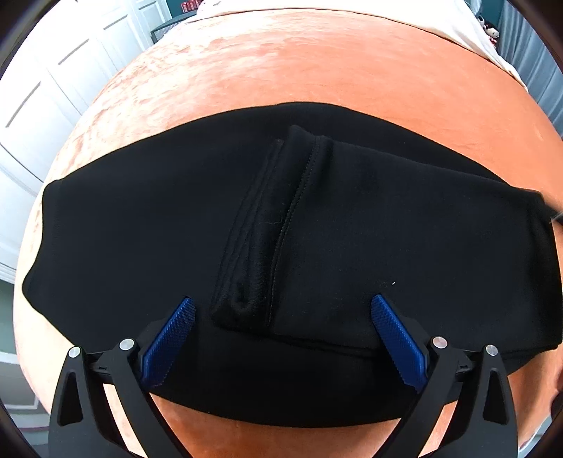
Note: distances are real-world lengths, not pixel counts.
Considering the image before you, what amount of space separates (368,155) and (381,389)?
14.4 centimetres

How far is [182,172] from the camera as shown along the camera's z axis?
0.14 meters

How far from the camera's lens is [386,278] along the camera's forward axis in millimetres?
109

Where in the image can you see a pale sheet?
(457,25)

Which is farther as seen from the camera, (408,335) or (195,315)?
(195,315)

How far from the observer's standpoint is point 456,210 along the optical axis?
12.2 cm

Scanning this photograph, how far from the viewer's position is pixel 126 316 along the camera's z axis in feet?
0.36

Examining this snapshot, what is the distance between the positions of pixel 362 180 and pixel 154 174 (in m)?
0.15

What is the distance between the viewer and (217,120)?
0.15 meters

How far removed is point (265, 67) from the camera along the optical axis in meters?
0.23

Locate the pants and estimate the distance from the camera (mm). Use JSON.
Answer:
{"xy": [140, 229], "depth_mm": 130}

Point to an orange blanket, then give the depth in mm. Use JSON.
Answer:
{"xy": [281, 70], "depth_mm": 225}

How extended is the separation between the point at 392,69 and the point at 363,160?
25.0 centimetres

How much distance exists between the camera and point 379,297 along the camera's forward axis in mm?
98

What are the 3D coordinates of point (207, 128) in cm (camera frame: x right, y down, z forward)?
(-6.0, -8.6, 15.0)

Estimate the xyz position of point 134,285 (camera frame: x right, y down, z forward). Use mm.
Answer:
(-98, 33, 118)

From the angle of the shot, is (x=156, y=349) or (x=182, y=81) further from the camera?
(x=182, y=81)

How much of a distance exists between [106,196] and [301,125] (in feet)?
0.57

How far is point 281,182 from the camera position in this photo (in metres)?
0.12
